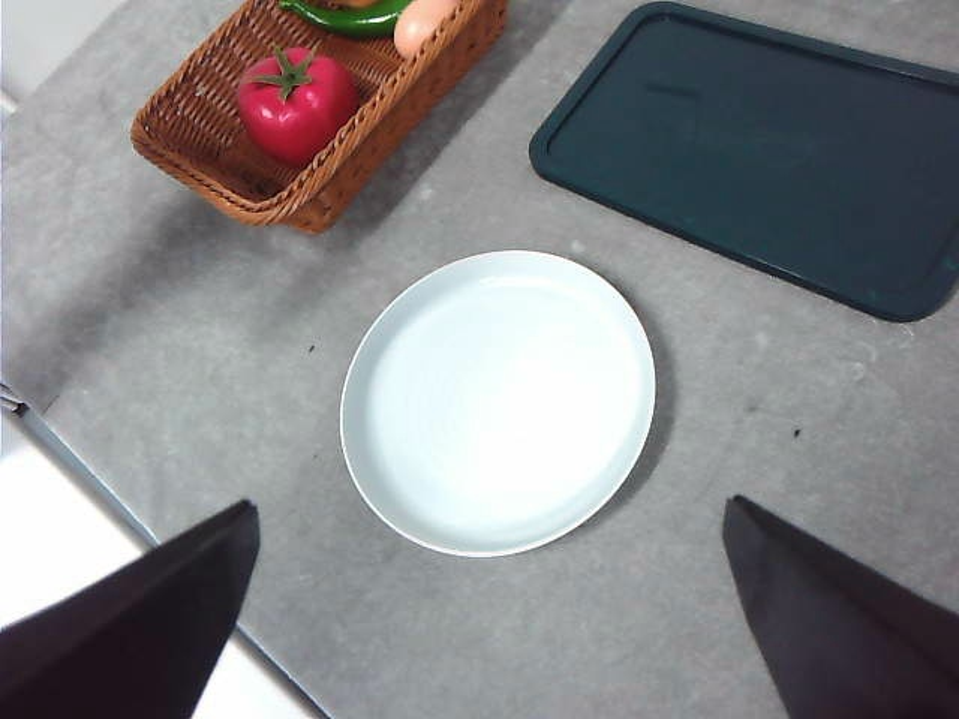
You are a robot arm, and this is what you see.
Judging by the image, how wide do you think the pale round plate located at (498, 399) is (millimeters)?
186mm
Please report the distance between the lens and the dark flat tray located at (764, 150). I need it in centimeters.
41.6cm
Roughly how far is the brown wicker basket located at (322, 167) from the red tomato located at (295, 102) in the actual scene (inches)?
2.4in
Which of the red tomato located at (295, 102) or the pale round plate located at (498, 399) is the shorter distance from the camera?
the pale round plate
